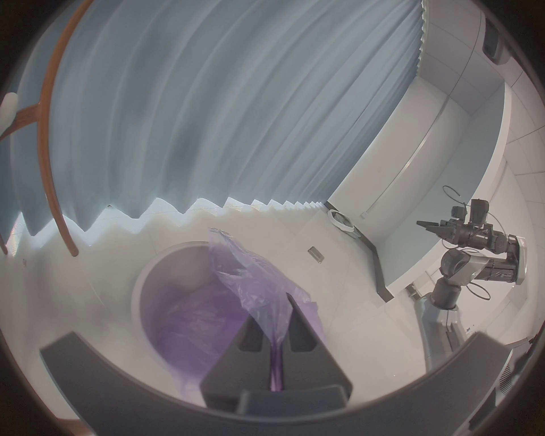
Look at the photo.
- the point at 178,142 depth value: 38.9 centimetres.
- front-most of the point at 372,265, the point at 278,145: The point at 278,145.
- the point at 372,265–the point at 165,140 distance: 191.4 centimetres.
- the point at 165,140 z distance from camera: 34.2 centimetres.
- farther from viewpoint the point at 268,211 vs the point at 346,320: The point at 268,211.
